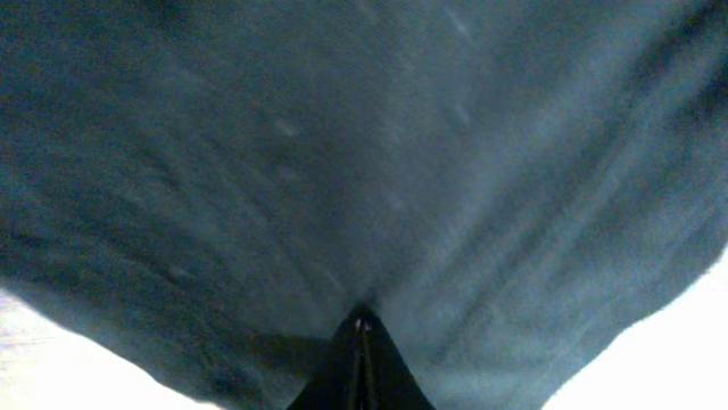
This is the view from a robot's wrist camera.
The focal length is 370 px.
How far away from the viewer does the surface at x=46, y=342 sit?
Close to 11.2 cm.

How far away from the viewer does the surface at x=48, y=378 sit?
Close to 11.7 cm.

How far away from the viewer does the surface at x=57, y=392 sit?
Close to 11.9 cm.

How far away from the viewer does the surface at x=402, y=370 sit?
Close to 6.6 cm.

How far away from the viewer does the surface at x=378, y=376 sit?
Close to 6.4 cm.

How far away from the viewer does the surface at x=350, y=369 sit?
Close to 6.8 cm.

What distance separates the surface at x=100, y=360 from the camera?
Looks like 11.4 cm.

